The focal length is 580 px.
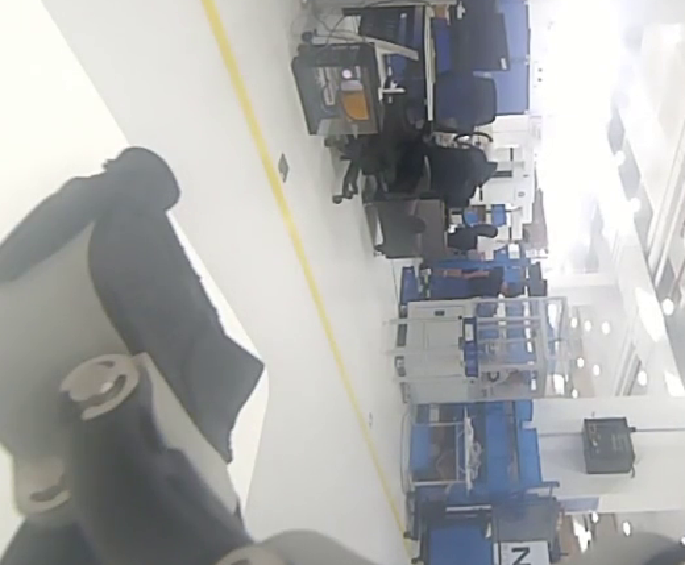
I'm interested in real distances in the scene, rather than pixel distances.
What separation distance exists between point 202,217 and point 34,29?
1803mm

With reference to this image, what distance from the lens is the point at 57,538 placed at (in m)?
0.092

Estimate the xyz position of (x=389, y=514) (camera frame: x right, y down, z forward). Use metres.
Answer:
(0.543, 2.106, 5.902)

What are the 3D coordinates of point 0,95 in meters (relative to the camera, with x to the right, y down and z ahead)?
(-0.237, -0.142, 0.484)

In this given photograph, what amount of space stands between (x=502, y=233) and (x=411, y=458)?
2669 millimetres

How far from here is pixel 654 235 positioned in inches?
259.08

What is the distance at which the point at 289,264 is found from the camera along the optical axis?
3177 millimetres

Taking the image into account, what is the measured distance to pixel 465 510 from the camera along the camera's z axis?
6.666 m

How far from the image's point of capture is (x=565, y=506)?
6436 mm

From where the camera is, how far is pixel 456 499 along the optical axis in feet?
21.599

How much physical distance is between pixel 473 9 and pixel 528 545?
5.690 metres

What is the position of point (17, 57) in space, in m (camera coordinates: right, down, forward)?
(-0.233, -0.175, 0.494)

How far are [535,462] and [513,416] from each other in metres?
0.520

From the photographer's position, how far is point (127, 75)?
6.089ft

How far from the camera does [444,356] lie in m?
6.231

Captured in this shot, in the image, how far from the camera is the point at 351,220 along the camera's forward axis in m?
4.316

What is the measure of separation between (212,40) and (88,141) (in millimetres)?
1925
